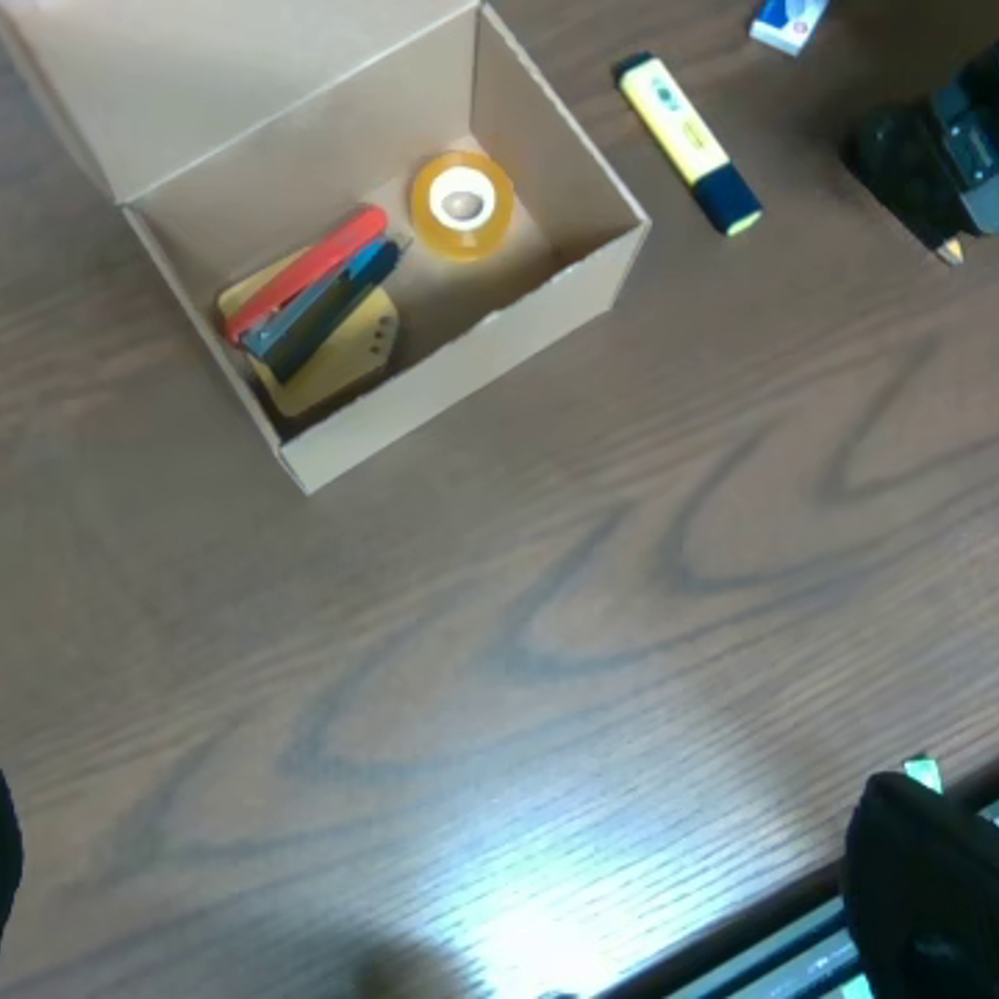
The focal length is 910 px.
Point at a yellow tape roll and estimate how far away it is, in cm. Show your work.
Pixel: (462, 192)
Endpoints: (412, 205), (511, 205)
Size in the image = 511 − 412 = 99 px
True size ≈ 5.4 cm
Depth = focal length × true size / size in the image = 910 × 5.4 / 99 = 49.6 cm
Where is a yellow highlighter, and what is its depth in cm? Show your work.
Pixel: (642, 73)
Endpoints: (630, 58), (744, 225)
Size in the image = √((744 − 630)² + (225 − 58)²) = 202 px
True size ≈ 11.6 cm
Depth = focal length × true size / size in the image = 910 × 11.6 / 202 = 52.3 cm
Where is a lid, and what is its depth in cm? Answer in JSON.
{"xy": [159, 73], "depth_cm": 41.5}
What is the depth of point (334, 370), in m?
0.468
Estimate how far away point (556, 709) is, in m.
0.452
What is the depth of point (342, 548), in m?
0.467
